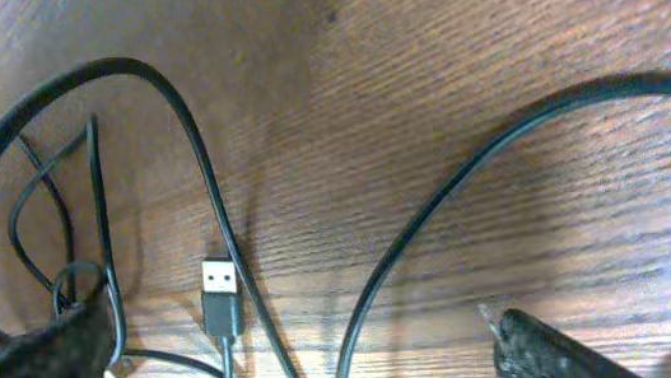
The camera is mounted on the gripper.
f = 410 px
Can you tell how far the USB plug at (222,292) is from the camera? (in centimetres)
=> 15.4 centimetres
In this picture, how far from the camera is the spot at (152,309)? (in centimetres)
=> 18.4 centimetres
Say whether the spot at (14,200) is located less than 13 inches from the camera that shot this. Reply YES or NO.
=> YES
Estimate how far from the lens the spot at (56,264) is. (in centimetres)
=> 21.6 centimetres
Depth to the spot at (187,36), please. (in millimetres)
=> 142 millimetres
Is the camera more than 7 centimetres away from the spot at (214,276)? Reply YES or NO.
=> YES
